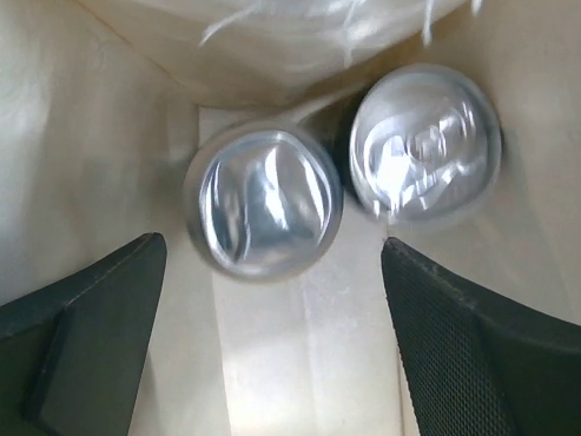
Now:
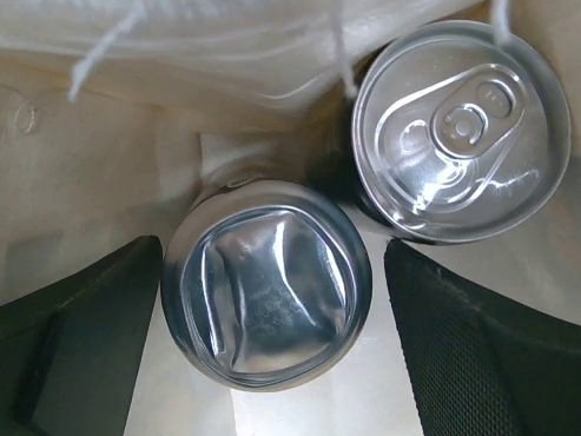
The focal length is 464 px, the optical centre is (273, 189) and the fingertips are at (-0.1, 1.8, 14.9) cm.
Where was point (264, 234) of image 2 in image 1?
[263, 154]
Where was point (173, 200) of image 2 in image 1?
[177, 162]
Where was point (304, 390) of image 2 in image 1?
[284, 338]
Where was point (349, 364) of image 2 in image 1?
[324, 313]
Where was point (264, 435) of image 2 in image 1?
[247, 378]
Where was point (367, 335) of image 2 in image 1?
[340, 288]
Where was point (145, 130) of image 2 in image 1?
[163, 90]
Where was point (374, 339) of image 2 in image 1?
[346, 291]
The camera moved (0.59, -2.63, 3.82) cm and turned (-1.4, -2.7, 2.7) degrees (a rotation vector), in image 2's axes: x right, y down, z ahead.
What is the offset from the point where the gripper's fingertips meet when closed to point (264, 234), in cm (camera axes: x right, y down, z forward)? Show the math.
Same point in image 1: (263, 154)
Lens distortion: small
With the camera's turn undone = (263, 154) rotated by (1.4, 2.7, -2.7) degrees = (283, 143)
Shift in y = 143 − 234 = -91 px
Pixels from centre = 143 − 189 = -46 px
Depth = (focal length × move down − pixels from centre × move ahead) ÷ shift = (464 × (-2.63) − (-46) × 3.82) ÷ (-91) = (-1220.32 − (-175.72)) ÷ (-91) = -1044.6 ÷ (-91) = 11.5 cm
Right of the camera = (x − centre x) × depth ÷ focal length = (264 − 273) × 11.5 ÷ 464 = -0.2 cm
Down from the camera = (y − centre y) × depth ÷ focal length = (234 − 189) × 11.5 ÷ 464 = 1.1 cm
Offset = (right, down, depth) − fingertips = (-0.2, 1.1, 11.5) − (-0.1, 1.8, 14.9) = (-0.1, -0.7, -3.4) cm
Would the fingertips close on that exact spot? no
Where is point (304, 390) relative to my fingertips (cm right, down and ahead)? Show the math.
Same point in image 1: (284, 338)
Lens distortion: small
With the camera's turn undone = (284, 338) rotated by (1.4, 2.7, -2.7) degrees = (312, 325)
Shift in y = 325 − 390 = -65 px
Pixels from centre = 325 − 189 = 136 px
Depth = (focal length × move down − pixels from centre × move ahead) ÷ shift = (464 × (-2.63) − 136 × 3.82) ÷ (-65) = (-1220.32 − 519.52) ÷ (-65) = -1739.84 ÷ (-65) = 26.8 cm
Right of the camera = (x − centre x) × depth ÷ focal length = (304 − 273) × 26.8 ÷ 464 = 1.8 cm
Down from the camera = (y − centre y) × depth ÷ focal length = (390 − 189) × 26.8 ÷ 464 = 11.6 cm
Offset = (right, down, depth) − fingertips = (1.8, 11.6, 26.8) − (-0.1, 1.8, 14.9) = (1.9, 9.8, 11.9) cm
Would the fingertips close on that exact spot? no
